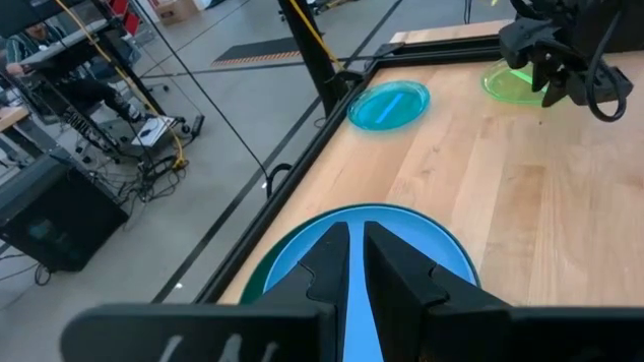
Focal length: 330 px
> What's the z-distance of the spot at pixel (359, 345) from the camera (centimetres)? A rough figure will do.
31 cm
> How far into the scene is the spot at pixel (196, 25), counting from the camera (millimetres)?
5573 mm
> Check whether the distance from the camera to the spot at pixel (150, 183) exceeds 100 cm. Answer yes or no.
yes
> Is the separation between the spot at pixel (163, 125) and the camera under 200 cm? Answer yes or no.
no
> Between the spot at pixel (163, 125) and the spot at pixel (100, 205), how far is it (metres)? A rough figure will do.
1.03 m
